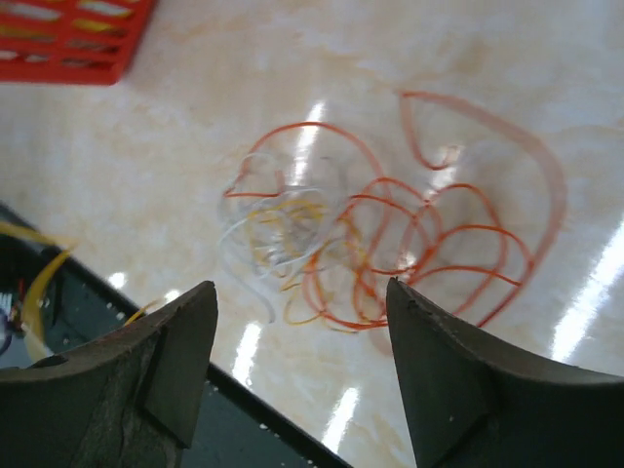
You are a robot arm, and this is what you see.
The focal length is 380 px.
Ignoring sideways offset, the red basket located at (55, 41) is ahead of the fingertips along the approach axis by eighteen centimetres.
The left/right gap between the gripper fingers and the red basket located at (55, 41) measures seventeen centimetres to the left.
